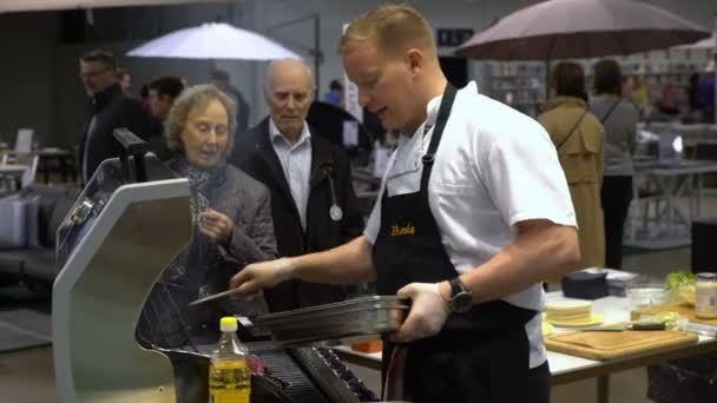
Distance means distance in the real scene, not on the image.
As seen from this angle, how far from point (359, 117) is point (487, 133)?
11888 millimetres

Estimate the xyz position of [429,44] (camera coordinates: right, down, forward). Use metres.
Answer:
(0.14, -0.31, 2.17)

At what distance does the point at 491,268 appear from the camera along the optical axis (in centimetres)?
202

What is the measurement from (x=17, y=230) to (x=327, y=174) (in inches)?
202

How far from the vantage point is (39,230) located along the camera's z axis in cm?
847

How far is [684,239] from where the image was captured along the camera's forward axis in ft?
35.8

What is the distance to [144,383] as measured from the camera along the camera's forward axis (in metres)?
1.84

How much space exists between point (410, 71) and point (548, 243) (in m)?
0.43

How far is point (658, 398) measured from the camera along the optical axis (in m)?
4.29

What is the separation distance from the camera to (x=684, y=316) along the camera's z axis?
3576mm

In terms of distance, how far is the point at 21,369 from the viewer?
6.27 metres

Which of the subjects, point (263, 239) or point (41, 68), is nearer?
point (263, 239)

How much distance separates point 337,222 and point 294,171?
24 cm

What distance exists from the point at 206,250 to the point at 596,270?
1.86 m

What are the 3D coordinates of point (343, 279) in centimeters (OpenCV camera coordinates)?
(-3, 17, 248)

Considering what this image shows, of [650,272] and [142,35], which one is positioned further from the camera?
[142,35]

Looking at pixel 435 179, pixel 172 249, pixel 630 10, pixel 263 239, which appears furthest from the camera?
pixel 630 10

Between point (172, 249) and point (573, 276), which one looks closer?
point (172, 249)

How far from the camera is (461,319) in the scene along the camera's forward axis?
7.07 feet

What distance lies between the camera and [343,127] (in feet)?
36.8

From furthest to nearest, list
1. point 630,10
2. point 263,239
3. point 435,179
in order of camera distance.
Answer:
point 630,10
point 263,239
point 435,179

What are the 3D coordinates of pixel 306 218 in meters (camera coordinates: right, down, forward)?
(-0.18, 0.06, 3.85)

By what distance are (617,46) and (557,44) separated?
16.0 inches
